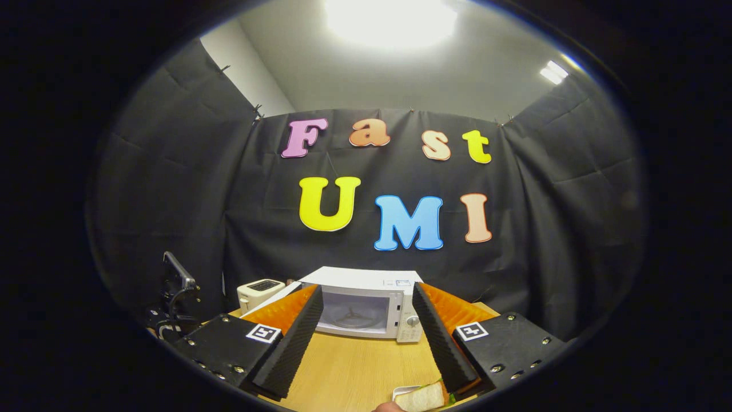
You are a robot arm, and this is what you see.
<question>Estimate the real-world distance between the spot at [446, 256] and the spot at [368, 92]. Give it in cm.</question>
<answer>My estimate is 228.5 centimetres.</answer>
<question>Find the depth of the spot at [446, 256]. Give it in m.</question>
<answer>0.829 metres.</answer>
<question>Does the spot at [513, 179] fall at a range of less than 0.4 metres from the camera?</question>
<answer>no</answer>
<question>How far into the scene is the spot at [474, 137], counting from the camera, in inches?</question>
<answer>It's roughly 38.2 inches from the lens.</answer>
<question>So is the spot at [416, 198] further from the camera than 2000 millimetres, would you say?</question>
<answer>no</answer>
